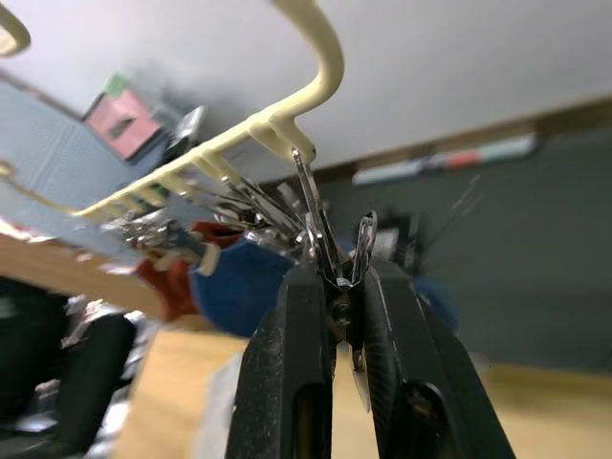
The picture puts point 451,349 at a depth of 66 millimeters.
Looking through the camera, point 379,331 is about 71 millimeters away.
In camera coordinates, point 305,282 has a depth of 80 millimeters.
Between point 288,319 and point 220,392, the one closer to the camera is point 288,319.
